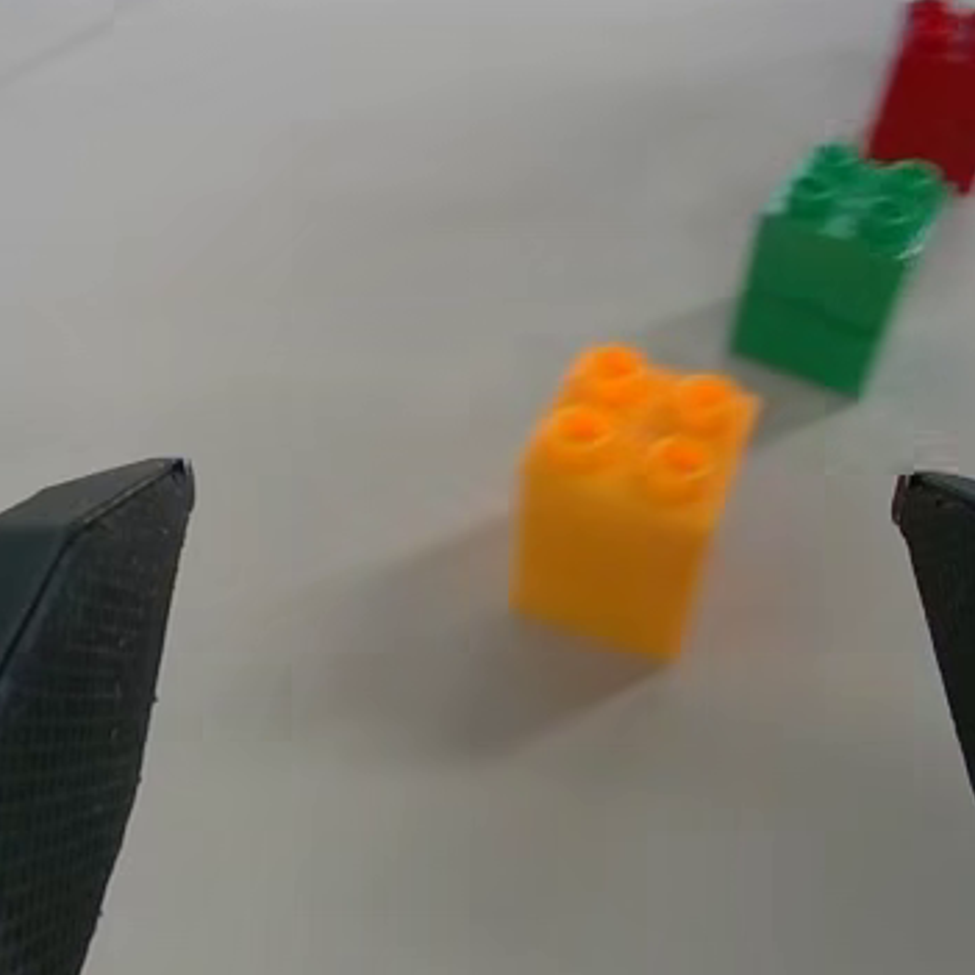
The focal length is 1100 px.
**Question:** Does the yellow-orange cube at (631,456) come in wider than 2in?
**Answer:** no

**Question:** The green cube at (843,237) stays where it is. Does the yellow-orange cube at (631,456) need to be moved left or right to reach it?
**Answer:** right

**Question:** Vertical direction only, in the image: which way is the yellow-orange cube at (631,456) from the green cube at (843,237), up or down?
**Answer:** down

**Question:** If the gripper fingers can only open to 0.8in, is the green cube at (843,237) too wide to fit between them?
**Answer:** yes

